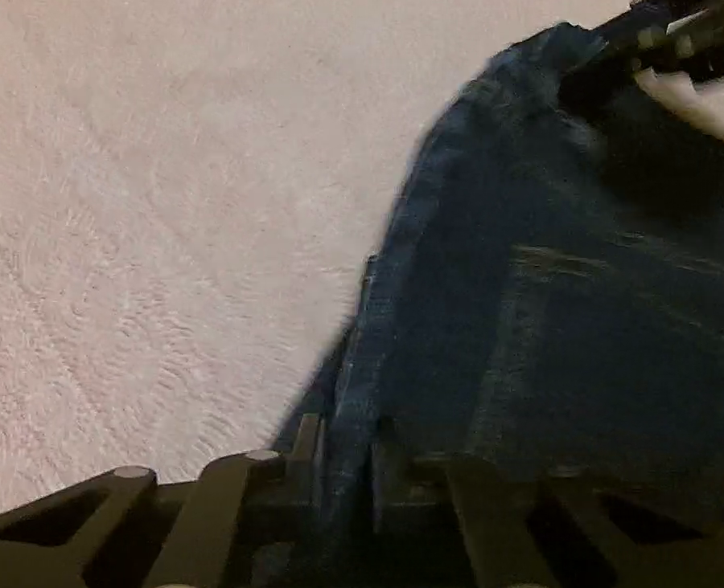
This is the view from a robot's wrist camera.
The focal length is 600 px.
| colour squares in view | false |
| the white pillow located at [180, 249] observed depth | not visible |
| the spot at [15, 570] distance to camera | 6.2 cm |
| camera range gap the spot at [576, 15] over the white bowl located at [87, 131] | white bowl not found |
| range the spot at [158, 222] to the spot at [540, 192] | 13.7 cm |
